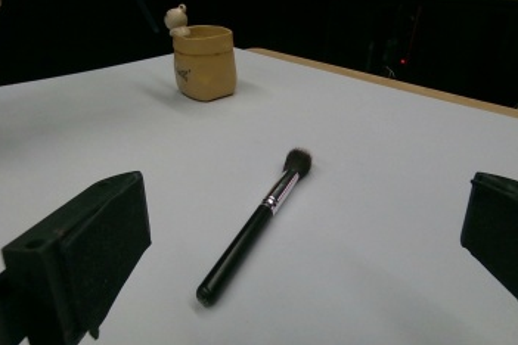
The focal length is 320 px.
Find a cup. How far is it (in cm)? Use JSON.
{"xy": [205, 70], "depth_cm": 38.1}
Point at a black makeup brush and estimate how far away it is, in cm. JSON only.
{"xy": [295, 168], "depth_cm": 24.7}
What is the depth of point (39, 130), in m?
0.331
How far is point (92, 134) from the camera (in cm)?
32.4
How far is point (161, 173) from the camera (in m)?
0.266
